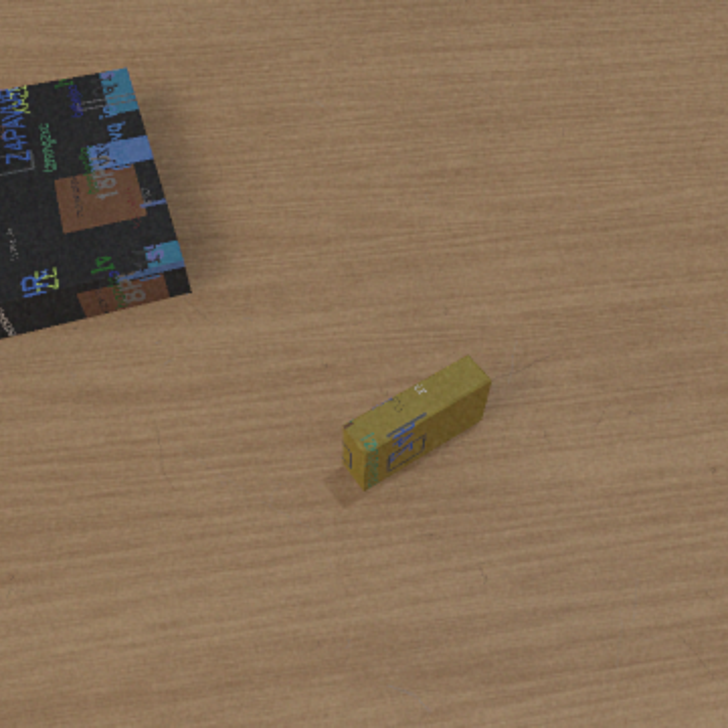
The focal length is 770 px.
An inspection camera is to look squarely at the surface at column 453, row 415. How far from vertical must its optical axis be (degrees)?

approximately 89 deg

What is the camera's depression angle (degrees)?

approximately 54 deg

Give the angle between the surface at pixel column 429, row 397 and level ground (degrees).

approximately 0 deg

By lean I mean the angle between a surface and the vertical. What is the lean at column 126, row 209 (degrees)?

approximately 90 deg

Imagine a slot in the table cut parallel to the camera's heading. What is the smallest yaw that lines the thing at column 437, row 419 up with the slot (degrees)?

approximately 55 deg

